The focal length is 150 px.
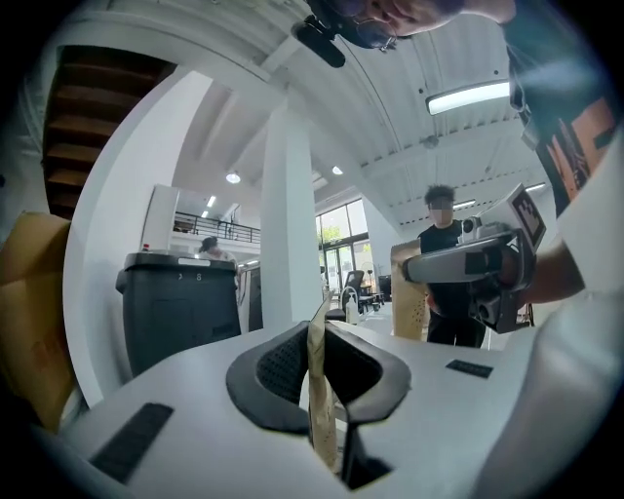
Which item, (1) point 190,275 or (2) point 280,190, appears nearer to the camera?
(1) point 190,275

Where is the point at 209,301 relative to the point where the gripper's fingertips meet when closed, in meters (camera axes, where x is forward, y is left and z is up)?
(0.444, 0.465, -0.181)

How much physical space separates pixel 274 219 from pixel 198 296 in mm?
492

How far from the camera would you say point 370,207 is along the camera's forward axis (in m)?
4.403

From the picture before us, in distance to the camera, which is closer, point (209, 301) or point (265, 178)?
point (209, 301)

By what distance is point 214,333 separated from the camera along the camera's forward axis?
53.1 centimetres

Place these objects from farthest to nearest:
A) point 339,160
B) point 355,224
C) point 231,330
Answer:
point 355,224 → point 339,160 → point 231,330

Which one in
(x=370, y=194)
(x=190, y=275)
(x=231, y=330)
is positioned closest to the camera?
(x=190, y=275)

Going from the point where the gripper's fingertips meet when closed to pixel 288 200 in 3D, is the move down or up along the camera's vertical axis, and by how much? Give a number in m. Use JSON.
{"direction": "up", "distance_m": 0.277}

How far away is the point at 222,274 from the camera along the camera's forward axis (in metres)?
0.642

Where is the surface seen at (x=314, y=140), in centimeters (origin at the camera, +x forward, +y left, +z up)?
(139.9, -2.2, 118.2)

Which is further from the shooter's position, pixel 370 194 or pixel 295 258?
pixel 370 194

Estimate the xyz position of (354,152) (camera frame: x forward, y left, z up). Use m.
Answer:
(1.829, -0.594, 1.367)

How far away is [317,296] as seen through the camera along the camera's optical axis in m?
0.668

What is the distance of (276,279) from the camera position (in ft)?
2.126

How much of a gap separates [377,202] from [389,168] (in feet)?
3.450

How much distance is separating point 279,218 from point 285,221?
0.054 metres

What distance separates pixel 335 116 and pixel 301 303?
184.9 cm

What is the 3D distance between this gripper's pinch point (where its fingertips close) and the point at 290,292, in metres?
0.489

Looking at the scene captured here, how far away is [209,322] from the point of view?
0.528 metres

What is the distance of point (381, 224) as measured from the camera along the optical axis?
4.223m

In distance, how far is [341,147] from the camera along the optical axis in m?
1.602

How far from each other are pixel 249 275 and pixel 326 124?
176.3cm

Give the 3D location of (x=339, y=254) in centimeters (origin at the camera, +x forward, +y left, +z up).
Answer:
(481.0, -90.5, -20.2)

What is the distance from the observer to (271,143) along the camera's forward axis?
85.4 centimetres

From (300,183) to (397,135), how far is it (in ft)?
5.905

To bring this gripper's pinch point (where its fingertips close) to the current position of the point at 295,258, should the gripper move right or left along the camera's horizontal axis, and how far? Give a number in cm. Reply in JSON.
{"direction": "left", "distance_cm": 7.8}
